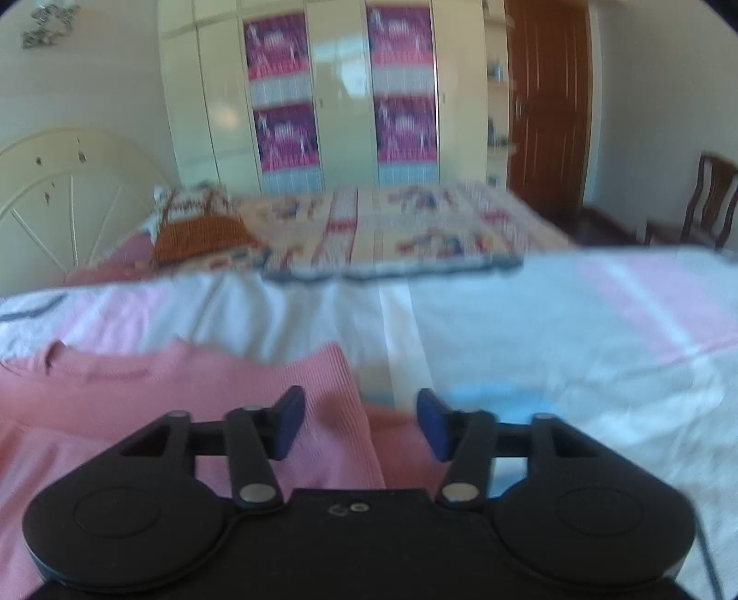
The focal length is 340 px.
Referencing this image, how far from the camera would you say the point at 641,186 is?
182.8cm

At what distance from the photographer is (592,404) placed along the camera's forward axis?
155 mm

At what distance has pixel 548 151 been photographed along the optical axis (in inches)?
90.94

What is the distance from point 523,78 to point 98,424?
296.7 centimetres

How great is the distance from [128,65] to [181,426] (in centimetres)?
219.6

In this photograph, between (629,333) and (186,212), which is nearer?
(629,333)

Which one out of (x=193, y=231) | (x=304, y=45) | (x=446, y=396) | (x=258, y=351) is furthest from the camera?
(x=304, y=45)

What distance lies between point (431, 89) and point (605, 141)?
169.9cm

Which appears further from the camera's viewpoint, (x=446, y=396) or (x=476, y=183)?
(x=476, y=183)

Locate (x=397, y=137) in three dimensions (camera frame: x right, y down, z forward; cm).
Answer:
(21.0, -109.7, 191.6)

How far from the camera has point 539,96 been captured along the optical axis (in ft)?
6.736

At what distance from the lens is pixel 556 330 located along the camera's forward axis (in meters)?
0.206

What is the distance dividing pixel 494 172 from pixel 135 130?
2.389 metres

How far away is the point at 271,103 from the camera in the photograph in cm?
174.9

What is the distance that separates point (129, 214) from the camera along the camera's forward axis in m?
1.399

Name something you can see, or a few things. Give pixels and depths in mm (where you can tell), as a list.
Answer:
- patterned quilt (415, 231): 1124 mm
- wooden chair (711, 199)
- sweater (162, 393): 167 mm

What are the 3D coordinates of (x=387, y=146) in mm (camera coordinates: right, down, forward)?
(150, -1044, 1947)

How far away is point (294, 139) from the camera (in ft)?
6.195
